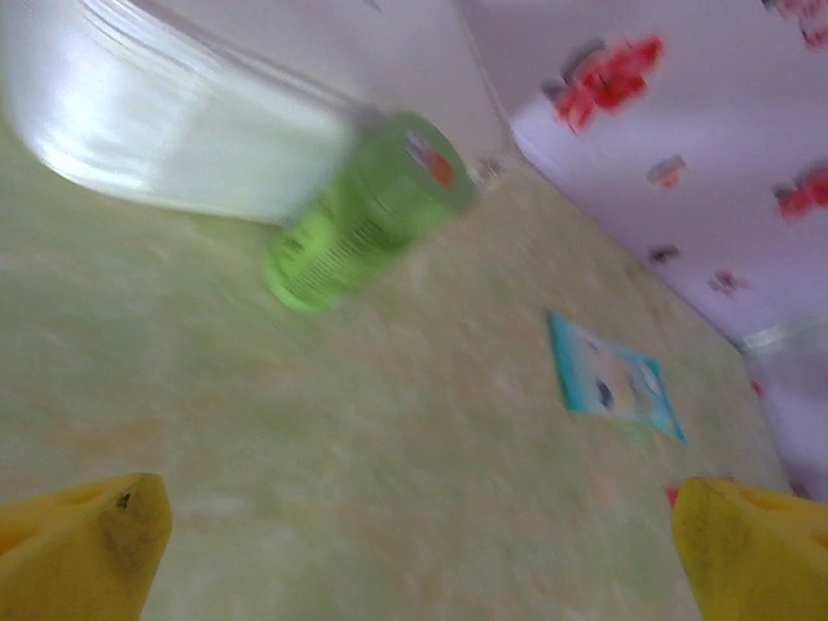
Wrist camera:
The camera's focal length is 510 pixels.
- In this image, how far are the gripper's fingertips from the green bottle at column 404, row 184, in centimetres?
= 13
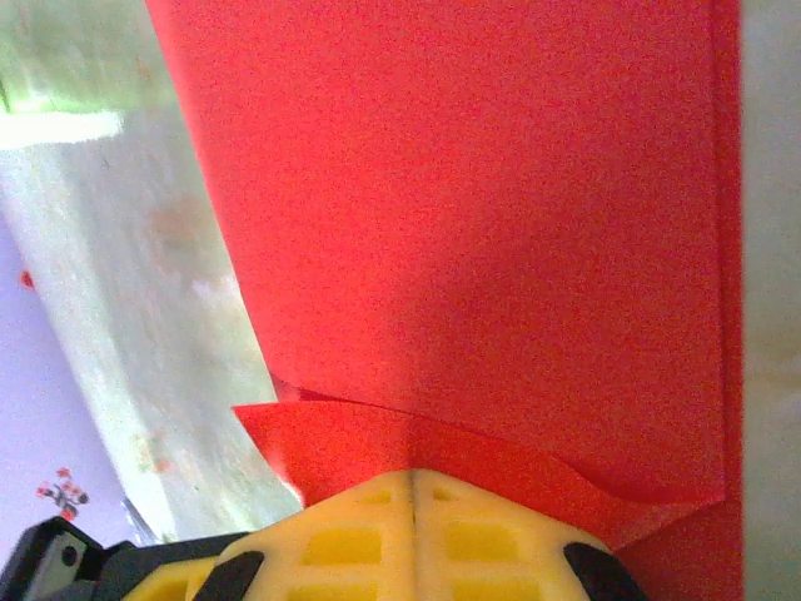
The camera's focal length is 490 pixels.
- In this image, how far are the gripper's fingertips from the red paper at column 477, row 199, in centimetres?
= 6
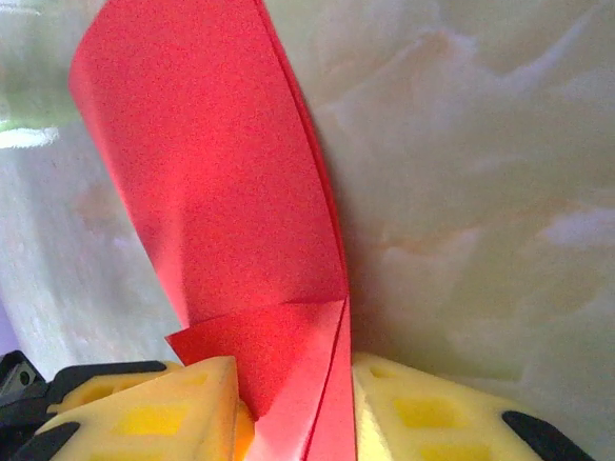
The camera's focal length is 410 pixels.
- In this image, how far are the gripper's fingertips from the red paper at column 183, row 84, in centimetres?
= 8
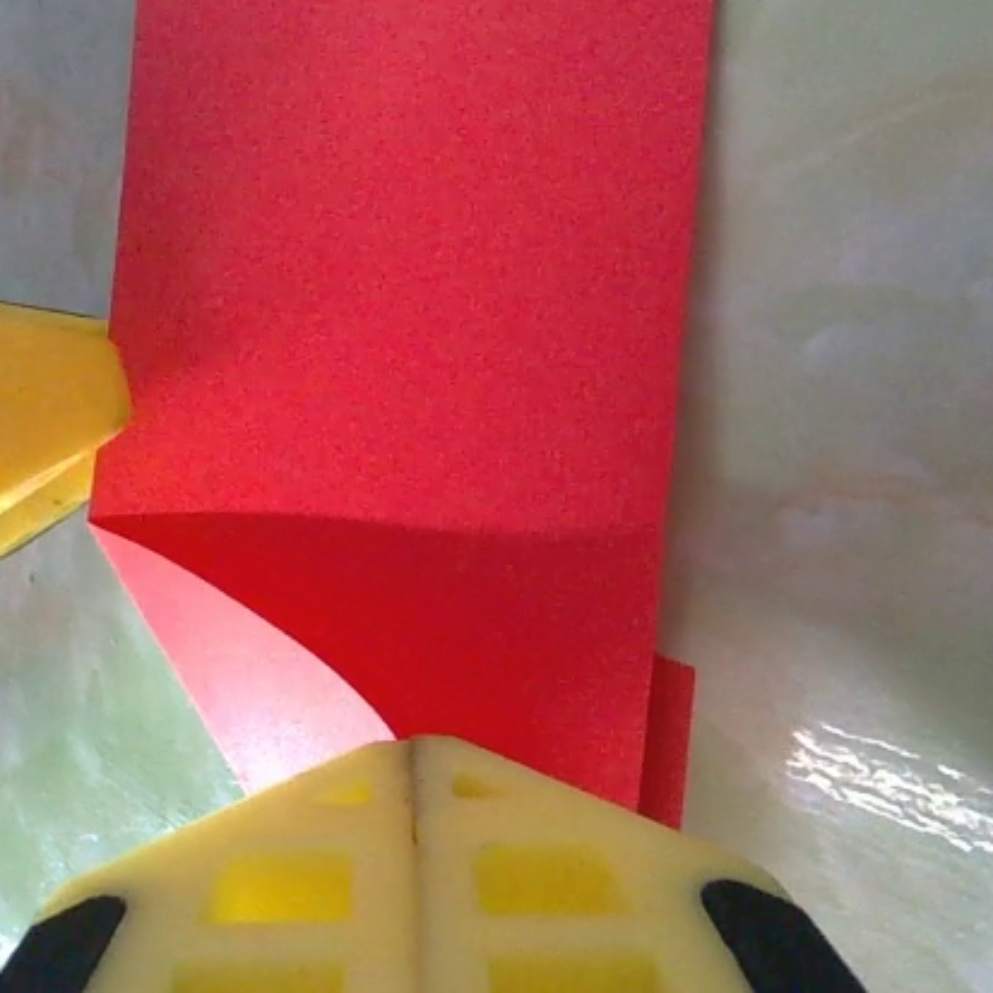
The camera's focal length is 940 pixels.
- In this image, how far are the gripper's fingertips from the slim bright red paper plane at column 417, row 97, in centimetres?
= 9
